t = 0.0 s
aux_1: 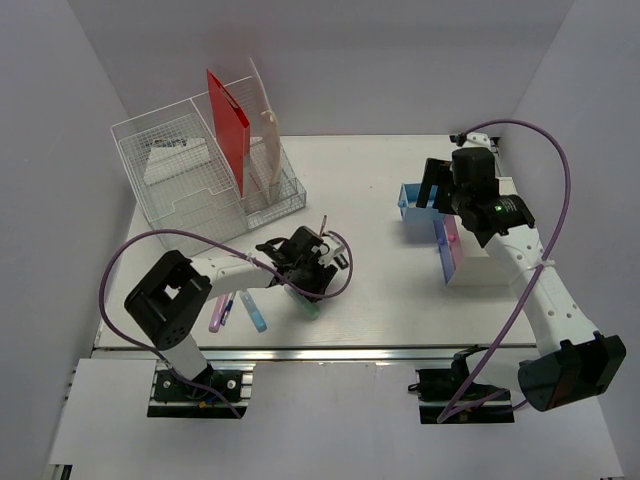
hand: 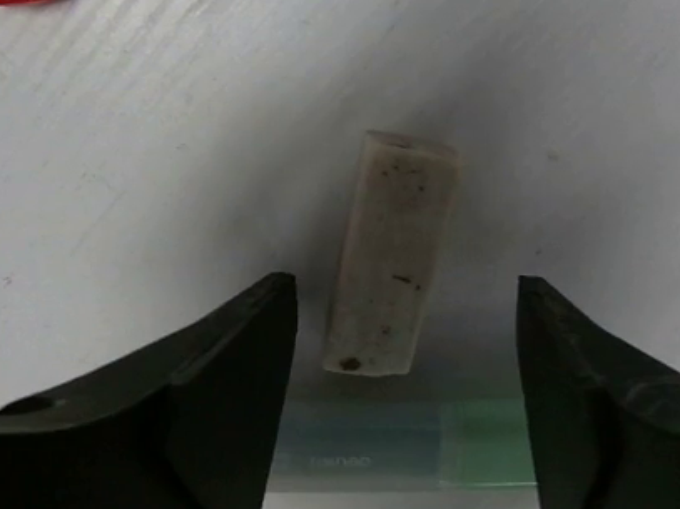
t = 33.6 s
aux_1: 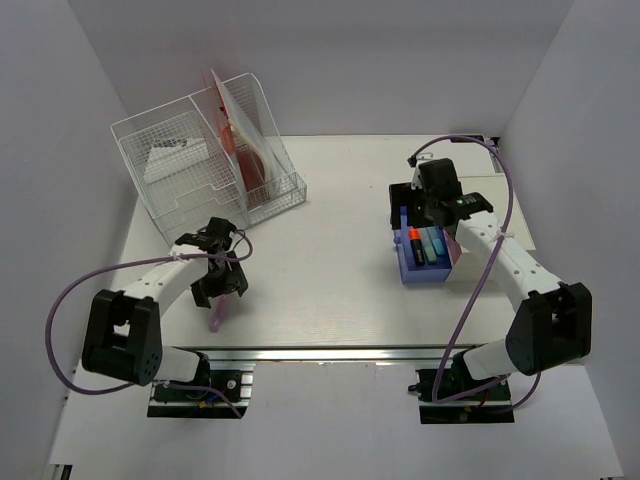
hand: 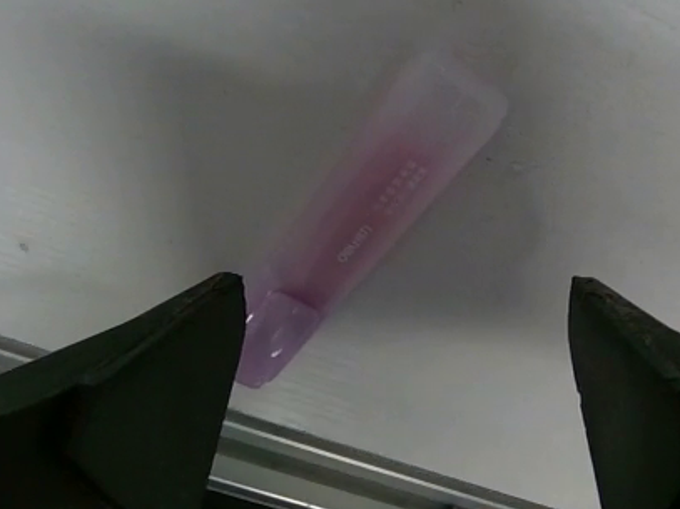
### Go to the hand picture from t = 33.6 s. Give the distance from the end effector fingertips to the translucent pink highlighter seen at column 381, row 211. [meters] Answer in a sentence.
From the fingertips, the distance to the translucent pink highlighter seen at column 381, row 211 comes to 0.019 metres.

